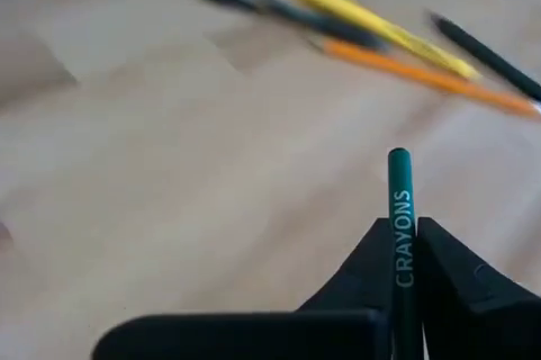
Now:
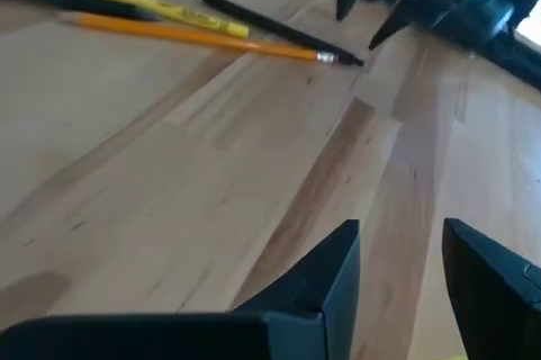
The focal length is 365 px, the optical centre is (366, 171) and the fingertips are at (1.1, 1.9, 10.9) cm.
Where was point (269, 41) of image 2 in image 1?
[488, 81]
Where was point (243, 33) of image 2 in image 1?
[466, 72]
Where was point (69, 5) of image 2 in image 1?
[319, 26]
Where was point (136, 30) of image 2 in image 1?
[370, 63]
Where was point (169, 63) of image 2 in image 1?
[390, 104]
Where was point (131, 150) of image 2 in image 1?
[339, 207]
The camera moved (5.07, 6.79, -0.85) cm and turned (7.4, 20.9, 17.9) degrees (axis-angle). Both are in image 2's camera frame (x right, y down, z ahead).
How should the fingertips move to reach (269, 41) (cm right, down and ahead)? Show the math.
Match in image 1: (488, 81)
Lens distortion: small
Corrected for the turn = (488, 81) rotated by (-7.4, -20.9, -17.9) degrees = (327, 121)
Parallax in y = 121 - 41 = 80 px
Pixels from centre = 121 - 171 = -50 px
Depth = (focal length * move down - pixels from centre * move ahead) / parallax = (365 * 6.79 - (-50) * (-0.85)) / 80 = (2478.35 - 42.5) / 80 = 2435.85 / 80 = 30.4 cm
Right of the camera: about -8.2 cm
Down from the camera: about -11.0 cm
From the fingertips = (right, down, depth) - fingertips = (-8.2, -11.0, 30.4) - (1.1, 1.9, 10.9) = (-9.3, -12.9, 19.5) cm
Between the fingers? no
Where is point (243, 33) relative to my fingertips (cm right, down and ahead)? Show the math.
Match in image 1: (466, 72)
Lens distortion: small
Corrected for the turn = (466, 72) rotated by (-7.4, -20.9, -17.9) degrees = (305, 118)
Parallax in y = 118 - 33 = 85 px
Pixels from centre = 118 - 171 = -53 px
Depth = (focal length * move down - pixels from centre * move ahead) / parallax = (365 * 6.79 - (-53) * (-0.85)) / 85 = (2478.35 - 45.05) / 85 = 2433.3 / 85 = 28.6 cm
Right of the camera: about -9.8 cm
Down from the camera: about -11.0 cm
From the fingertips = (right, down, depth) - fingertips = (-9.8, -11.0, 28.6) - (1.1, 1.9, 10.9) = (-10.9, -12.9, 17.7) cm
Between the fingers? no
